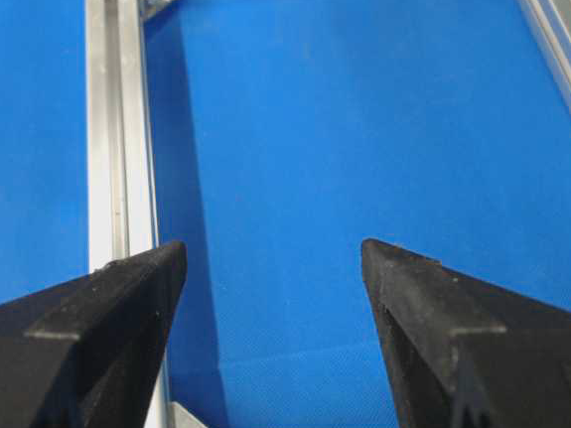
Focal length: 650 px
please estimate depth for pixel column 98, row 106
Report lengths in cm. 34.2 centimetres
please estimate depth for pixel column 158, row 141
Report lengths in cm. 36.0 centimetres
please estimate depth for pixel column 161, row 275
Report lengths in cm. 13.2 centimetres
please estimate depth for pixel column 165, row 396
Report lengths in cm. 27.2 centimetres
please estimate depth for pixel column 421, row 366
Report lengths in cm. 12.3 centimetres
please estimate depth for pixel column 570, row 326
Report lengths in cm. 9.3 centimetres
